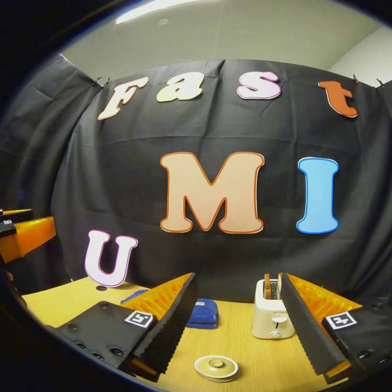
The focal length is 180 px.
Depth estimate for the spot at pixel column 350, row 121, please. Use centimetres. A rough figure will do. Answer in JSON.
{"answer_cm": 51}
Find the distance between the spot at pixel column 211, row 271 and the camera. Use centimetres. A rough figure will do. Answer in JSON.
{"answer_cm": 62}
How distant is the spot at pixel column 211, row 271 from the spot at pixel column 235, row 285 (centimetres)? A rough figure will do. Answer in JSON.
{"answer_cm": 12}
